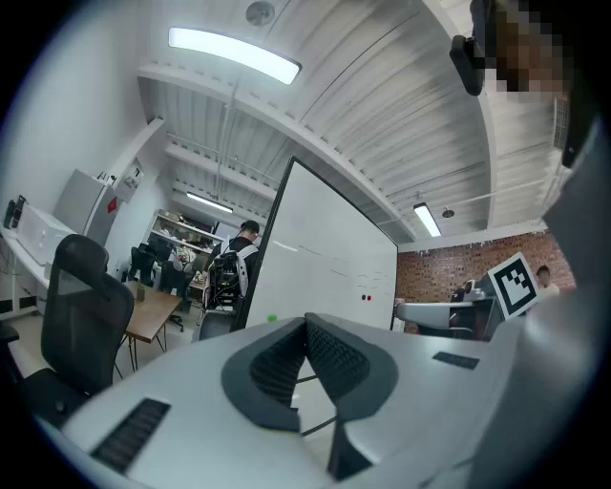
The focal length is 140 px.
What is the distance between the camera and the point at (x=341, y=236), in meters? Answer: 0.741 m
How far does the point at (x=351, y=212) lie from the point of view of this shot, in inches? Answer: 33.0 in
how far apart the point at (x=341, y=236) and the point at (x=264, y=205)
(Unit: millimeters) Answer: 3574 mm
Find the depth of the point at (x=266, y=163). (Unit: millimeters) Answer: 2348 mm
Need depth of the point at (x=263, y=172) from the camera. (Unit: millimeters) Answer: 2576 mm
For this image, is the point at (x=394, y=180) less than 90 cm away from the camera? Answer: no
